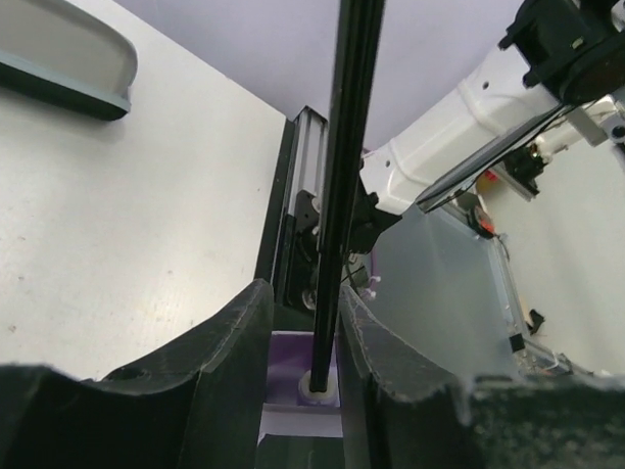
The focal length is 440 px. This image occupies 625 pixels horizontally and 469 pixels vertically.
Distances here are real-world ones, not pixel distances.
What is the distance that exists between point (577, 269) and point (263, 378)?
2.58m

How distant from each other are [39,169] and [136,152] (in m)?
0.11

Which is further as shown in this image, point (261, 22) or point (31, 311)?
point (261, 22)

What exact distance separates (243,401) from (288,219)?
0.51 m

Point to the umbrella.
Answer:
[348,144]

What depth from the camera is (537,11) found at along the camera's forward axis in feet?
1.21

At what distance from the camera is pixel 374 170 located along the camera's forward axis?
1.614ft

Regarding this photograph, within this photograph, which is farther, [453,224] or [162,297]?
[453,224]

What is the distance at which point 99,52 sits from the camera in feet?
1.66

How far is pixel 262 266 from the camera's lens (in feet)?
1.76

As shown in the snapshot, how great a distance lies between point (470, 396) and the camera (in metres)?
0.03

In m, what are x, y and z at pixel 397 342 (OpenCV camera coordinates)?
(0.018, 0.023, 0.092)

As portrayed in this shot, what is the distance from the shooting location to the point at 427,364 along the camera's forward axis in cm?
8.0

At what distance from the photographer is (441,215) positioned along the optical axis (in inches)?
36.27

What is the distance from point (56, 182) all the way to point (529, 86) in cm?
44.2

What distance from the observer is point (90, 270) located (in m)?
0.40

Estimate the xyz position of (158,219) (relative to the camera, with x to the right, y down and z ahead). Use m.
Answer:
(-0.166, -0.016, 0.481)

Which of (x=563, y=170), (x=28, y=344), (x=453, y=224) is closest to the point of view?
(x=28, y=344)
